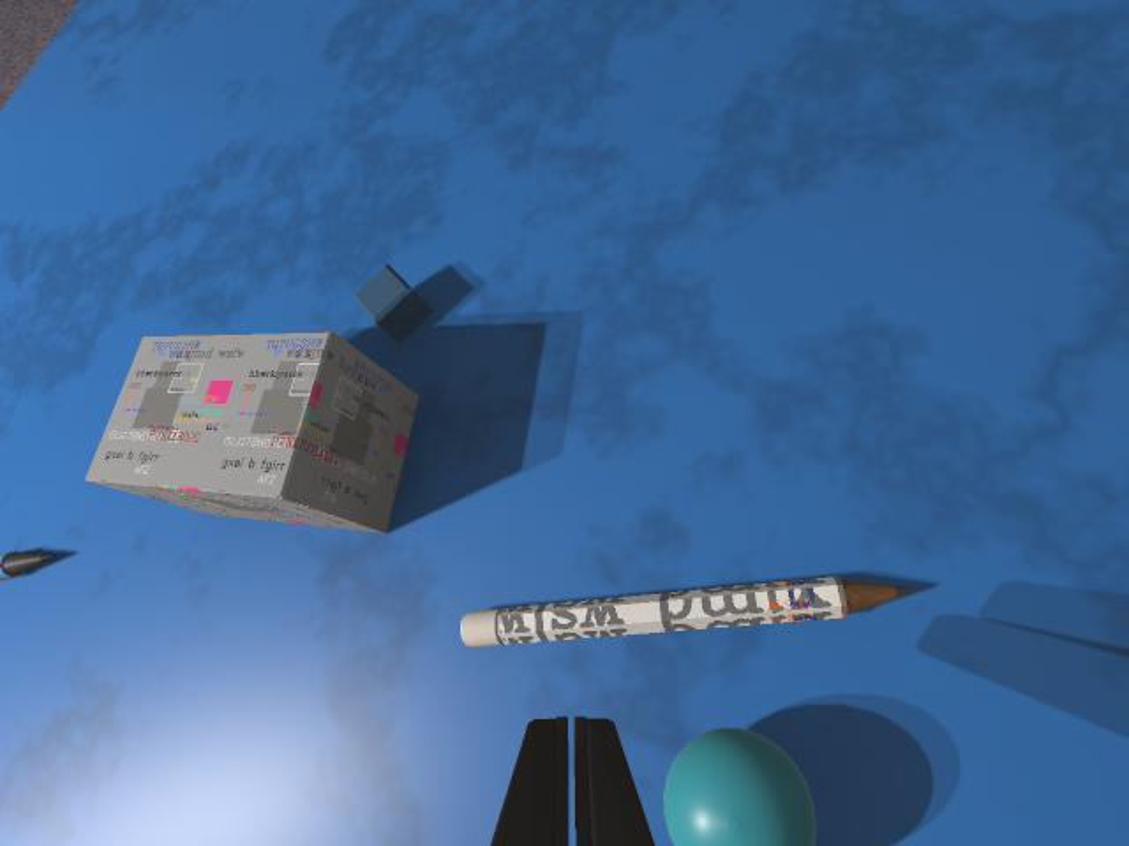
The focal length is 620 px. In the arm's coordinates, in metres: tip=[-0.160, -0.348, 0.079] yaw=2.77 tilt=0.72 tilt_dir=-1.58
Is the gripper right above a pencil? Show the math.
Pencil: at (676, 610)
Spot straight below the gripper: (644, 710)
Offset right in the picture ~ 0.013 m
Offset up in the picture ~ 0.027 m
Picture right, in the arm's axes = (cos(yaw), sin(yaw)) = (cos(2.77), sin(2.77)) = (-0.932, 0.363)
Picture up, in the arm's axes = (-sin(yaw), cos(yaw)) = (-0.363, -0.932)
Move = offset right * picture right + offset up * picture up = 0.013 * (-0.932, 0.363) + 0.027 * (-0.363, -0.932) = (-0.022, -0.020) m
Goal = tip + move = (-0.160, -0.348) + (-0.022, -0.020) = (-0.182, -0.368) m
Length of the move = sqrt((-0.022)**2 + (-0.020)**2) = 0.030 m
Lined up (within 0.02 m)? 0.030 >= 0.02, so no
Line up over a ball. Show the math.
Ball: at (736, 794)
Spot straight below the gripper: (644, 710)
Offset right in the picture ~ 0.026 m
Offset up in the picture ~ -0.015 m
Picture right, in the arm's axes = (cos(yaw), sin(yaw)) = (cos(2.77), sin(2.77)) = (-0.932, 0.363)
Picture up, in the arm's axes = (-sin(yaw), cos(yaw)) = (-0.363, -0.932)
Move = offset right * picture right + offset up * picture up = 0.026 * (-0.932, 0.363) + (-0.015) * (-0.363, -0.932) = (-0.019, 0.023) m
Goal = tip + move = (-0.160, -0.348) + (-0.019, 0.023) = (-0.179, -0.325) m
Length of the move = sqrt((-0.019)**2 + 0.023**2) = 0.030 m
Lined up already (within 0.02 m)? 0.030 >= 0.02, so no
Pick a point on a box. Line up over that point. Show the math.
Box: at (260, 429)
Spot straight below the gripper: (644, 710)
Offset right in the picture ~ -0.104 m
Offset up in the picture ~ 0.081 m
Picture right, in the arm's axes = (cos(yaw), sin(yaw)) = (cos(2.77), sin(2.77)) = (-0.932, 0.363)
Picture up, in the arm's axes = (-sin(yaw), cos(yaw)) = (-0.363, -0.932)
Move = offset right * picture right + offset up * picture up = -0.104 * (-0.932, 0.363) + 0.081 * (-0.363, -0.932) = (0.068, -0.113) m
Goal = tip + move = (-0.160, -0.348) + (0.068, -0.113) = (-0.092, -0.461) m
Length of the move = sqrt(0.068**2 + (-0.113)**2) = 0.132 m
Lined up already (within 0.02 m)? 0.132 >= 0.02, so no
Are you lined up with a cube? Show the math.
Cube: at (392, 304)
Spot straight below the gripper: (644, 710)
Offset right in the picture ~ -0.087 m
Offset up in the picture ~ 0.144 m
Picture right, in the arm's axes = (cos(yaw), sin(yaw)) = (cos(2.77), sin(2.77)) = (-0.932, 0.363)
Picture up, in the arm's axes = (-sin(yaw), cos(yaw)) = (-0.363, -0.932)
Move = offset right * picture right + offset up * picture up = -0.087 * (-0.932, 0.363) + 0.144 * (-0.363, -0.932) = (0.029, -0.166) m
Goal = tip + move = (-0.160, -0.348) + (0.029, -0.166) = (-0.131, -0.514) m
Length of the move = sqrt(0.029**2 + (-0.166)**2) = 0.169 m
Lined up (within 0.02 m)? 0.169 >= 0.02, so no
